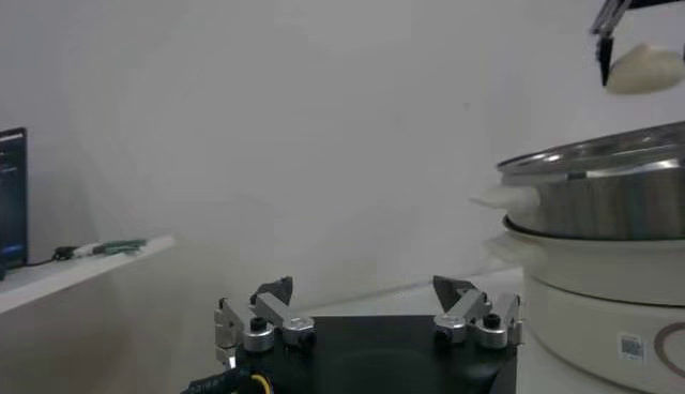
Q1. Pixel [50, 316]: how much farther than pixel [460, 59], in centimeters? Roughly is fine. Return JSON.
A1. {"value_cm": 11}

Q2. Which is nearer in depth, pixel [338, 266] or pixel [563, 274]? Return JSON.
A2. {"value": "pixel [563, 274]"}

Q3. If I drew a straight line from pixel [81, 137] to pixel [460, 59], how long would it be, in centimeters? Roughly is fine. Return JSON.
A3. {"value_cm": 77}

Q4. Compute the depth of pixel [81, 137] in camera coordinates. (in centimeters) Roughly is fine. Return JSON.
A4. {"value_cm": 71}

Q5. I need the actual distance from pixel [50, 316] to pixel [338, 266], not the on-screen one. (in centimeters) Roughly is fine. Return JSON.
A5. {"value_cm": 64}

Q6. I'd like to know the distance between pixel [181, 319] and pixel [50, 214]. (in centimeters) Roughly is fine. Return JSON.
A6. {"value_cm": 35}

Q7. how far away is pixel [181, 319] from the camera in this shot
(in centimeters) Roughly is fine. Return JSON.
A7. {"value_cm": 74}

